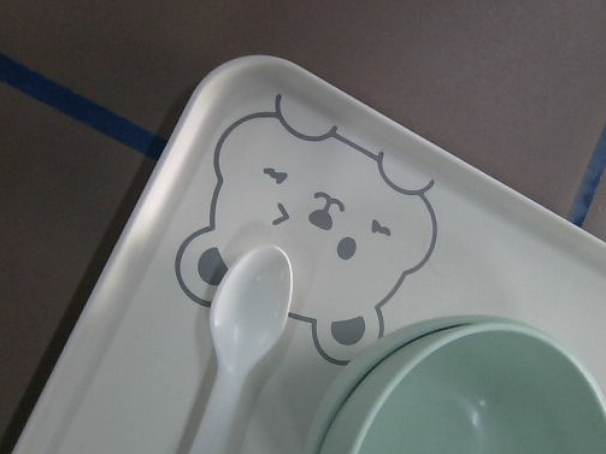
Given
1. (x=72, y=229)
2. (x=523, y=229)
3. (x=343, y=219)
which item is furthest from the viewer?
(x=523, y=229)

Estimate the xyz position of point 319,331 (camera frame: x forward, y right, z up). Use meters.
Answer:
(0.259, 0.008, -0.048)

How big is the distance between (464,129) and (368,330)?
11.0 cm

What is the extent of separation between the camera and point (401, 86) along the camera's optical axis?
26.8 centimetres

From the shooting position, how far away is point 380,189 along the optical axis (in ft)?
0.868

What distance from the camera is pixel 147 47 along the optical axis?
243 millimetres

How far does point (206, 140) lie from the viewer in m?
0.245

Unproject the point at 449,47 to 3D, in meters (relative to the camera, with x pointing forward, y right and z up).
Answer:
(0.273, 0.073, 0.089)

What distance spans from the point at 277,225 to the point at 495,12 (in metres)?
0.156

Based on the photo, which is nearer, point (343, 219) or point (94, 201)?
point (94, 201)

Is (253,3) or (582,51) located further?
(582,51)

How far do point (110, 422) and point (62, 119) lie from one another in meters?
0.128

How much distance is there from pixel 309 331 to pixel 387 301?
0.040 meters

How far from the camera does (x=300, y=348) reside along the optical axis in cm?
25.7

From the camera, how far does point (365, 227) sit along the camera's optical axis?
0.864ft

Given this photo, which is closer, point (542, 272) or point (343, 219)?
point (343, 219)

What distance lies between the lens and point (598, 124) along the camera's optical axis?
29.2 cm

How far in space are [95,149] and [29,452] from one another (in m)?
0.125

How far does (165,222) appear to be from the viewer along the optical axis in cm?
24.2

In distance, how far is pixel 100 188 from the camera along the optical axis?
9.45 inches

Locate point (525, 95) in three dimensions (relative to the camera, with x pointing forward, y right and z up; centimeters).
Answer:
(28.3, 11.5, 6.8)

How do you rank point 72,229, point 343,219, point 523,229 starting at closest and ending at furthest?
point 72,229 < point 343,219 < point 523,229

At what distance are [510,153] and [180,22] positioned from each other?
171 millimetres
